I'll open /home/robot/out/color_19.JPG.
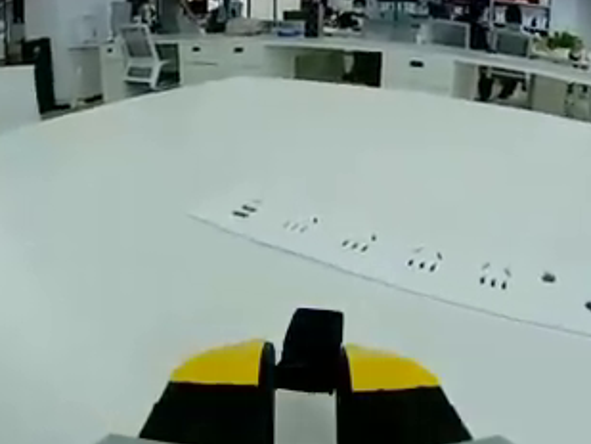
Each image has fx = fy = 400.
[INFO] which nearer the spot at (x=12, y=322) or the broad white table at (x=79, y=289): the spot at (x=12, y=322)
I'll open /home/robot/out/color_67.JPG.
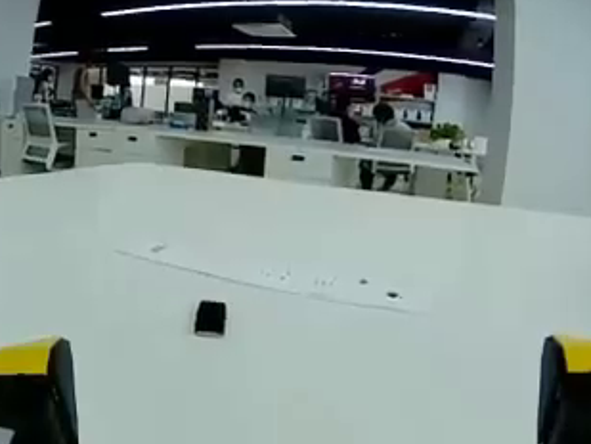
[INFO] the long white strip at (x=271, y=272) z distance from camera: 14.6 inches
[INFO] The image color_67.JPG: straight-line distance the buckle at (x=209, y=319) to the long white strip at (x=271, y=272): 4.2 inches
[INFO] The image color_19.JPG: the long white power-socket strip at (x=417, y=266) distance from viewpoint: 8.9 inches
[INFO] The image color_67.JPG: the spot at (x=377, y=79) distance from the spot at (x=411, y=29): 30.2 inches
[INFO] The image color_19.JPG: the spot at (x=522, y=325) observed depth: 6.9 inches
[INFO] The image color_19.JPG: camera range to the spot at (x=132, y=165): 14.8 inches
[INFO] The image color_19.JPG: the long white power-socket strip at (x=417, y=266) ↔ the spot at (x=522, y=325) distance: 2.8 inches
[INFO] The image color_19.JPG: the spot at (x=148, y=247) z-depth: 9.6 inches
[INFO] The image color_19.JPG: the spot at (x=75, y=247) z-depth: 9.5 inches
